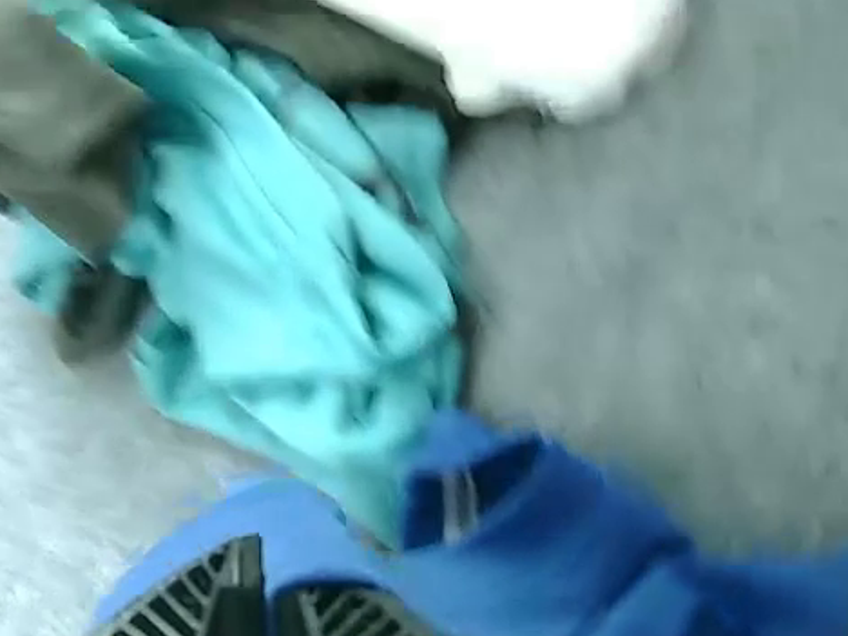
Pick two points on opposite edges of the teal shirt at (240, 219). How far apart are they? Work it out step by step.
Real span ≈ 13.5 cm
Edges: (170, 417), (294, 71)
Span in the image = √((294 − 170)² + (417 − 71)²) = 368 px
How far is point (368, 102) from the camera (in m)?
0.30
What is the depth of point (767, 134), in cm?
27.1
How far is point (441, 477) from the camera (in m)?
0.24
